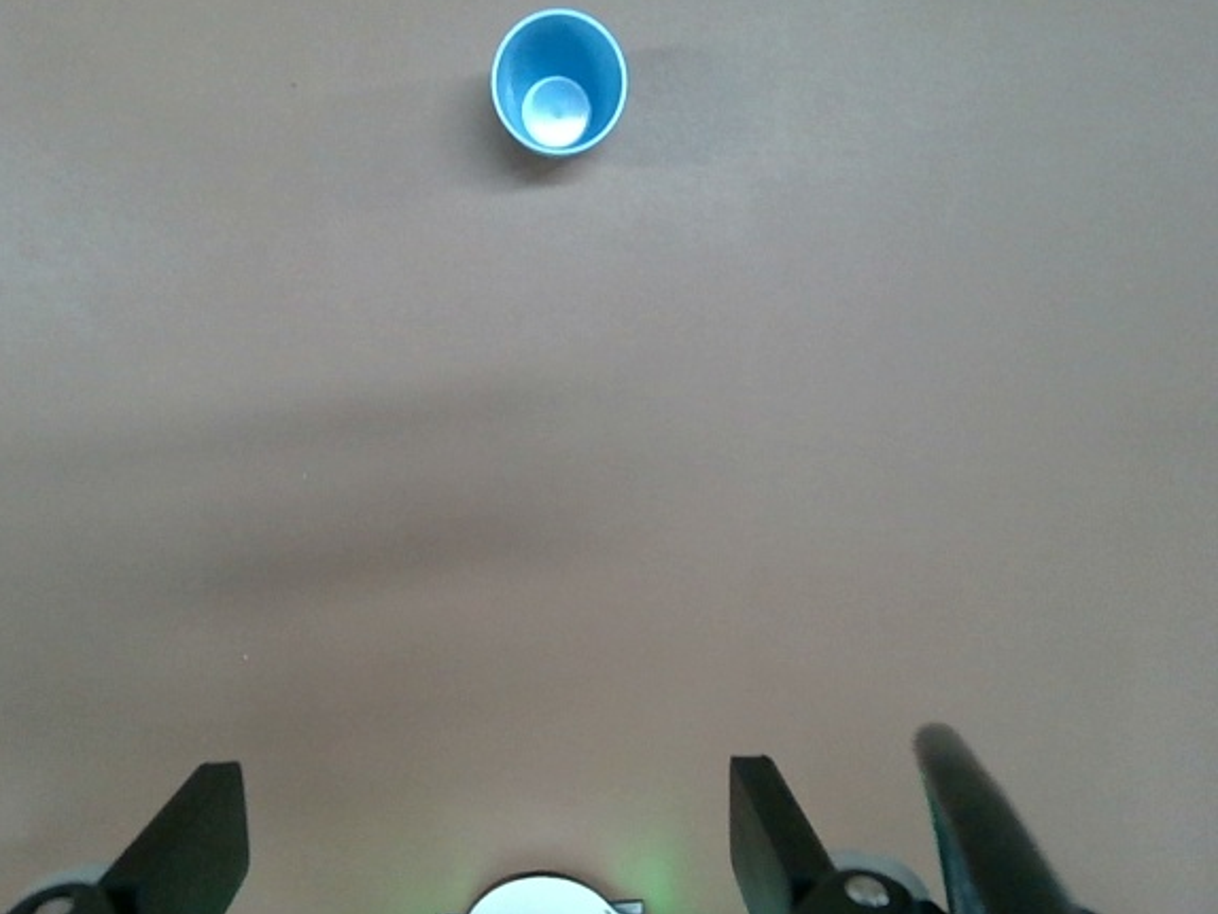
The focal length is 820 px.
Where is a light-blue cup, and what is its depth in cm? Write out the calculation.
Location: (561, 73)
Edge pixels: (560, 9), (560, 155)
Size in the image = 155 - 9 = 146 px
Physical size ≈ 9.1 cm
Distance = focal length * physical size / size in the image = 820 * 9.1 / 146 = 51.1 cm
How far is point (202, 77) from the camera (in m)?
0.564
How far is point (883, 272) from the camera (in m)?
0.590
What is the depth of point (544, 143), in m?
0.571
